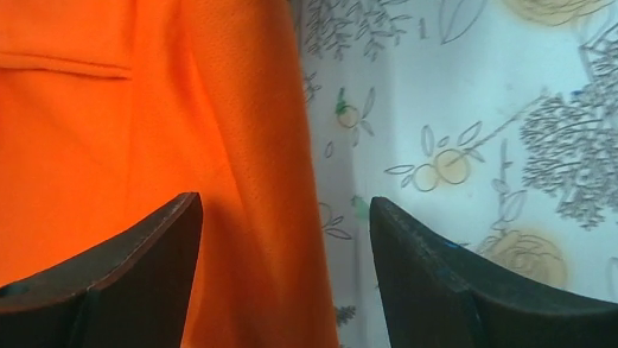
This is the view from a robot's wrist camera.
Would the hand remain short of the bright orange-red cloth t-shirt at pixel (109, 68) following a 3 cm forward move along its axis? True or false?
true
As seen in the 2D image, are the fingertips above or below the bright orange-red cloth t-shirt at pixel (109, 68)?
below
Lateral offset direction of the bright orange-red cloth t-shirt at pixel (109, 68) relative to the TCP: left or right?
left
